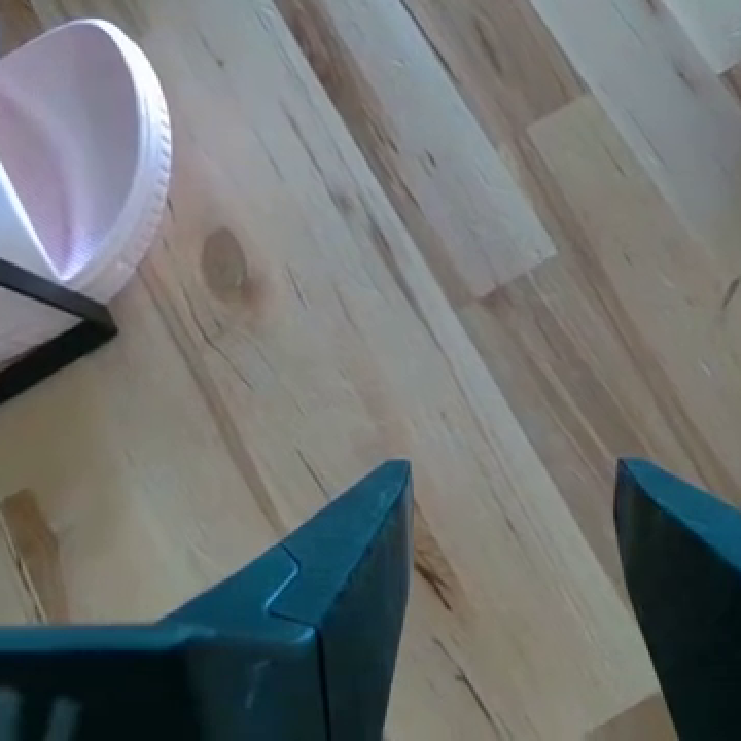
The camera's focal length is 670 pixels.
what sideways move puts the gripper in line with the pink slide located at column 73, row 167, in centimeters? Roughly is fine. -> 15 cm to the left
Would the hand remain short of the pink slide located at column 73, row 167 following a 6 cm forward move along its axis? (yes/no) -> Yes
Which direction along the image's vertical axis must the gripper shift to point at the pink slide located at column 73, row 167? -> Up
